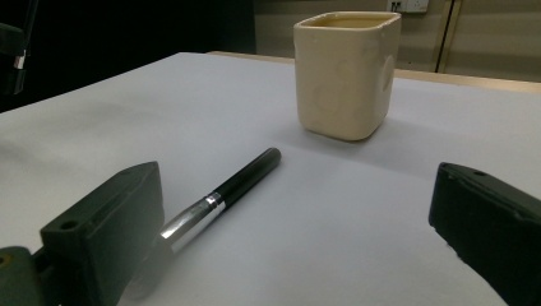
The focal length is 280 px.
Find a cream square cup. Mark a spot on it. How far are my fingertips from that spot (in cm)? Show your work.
Where the fingertips would meet: at (292, 168), depth ≈ 11.2 cm
Cream square cup: at (346, 41), depth ≈ 22.3 cm
Ahead = object depth - fingertip depth = 22.3 - 11.2 = 11.1 cm
Right of the fingertips ≈ 5.3 cm
Down from the fingertips ≈ -9.6 cm
Straight-line distance = √(ahead² + right² + down²) = √(11.1² + 5.3² + (-9.6)²) = 15.6 cm
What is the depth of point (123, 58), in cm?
89.4
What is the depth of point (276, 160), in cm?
25.1
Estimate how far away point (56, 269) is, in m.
0.056
